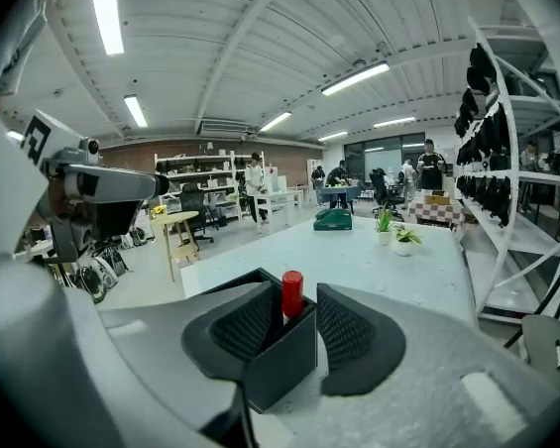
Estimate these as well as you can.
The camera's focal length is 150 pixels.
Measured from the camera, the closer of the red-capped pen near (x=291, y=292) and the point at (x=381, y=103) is the red-capped pen near (x=291, y=292).
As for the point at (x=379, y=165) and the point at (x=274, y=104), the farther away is the point at (x=379, y=165).
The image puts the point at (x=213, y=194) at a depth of 382 centimetres.
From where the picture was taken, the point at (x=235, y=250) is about 53 centimetres away.
